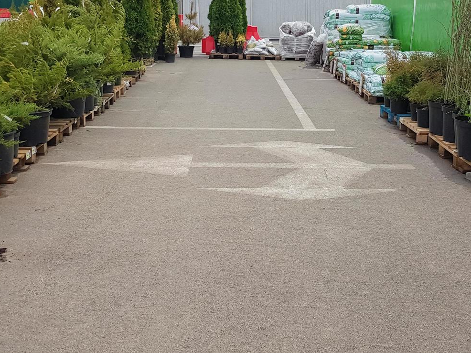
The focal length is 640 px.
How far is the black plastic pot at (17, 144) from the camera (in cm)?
650.4
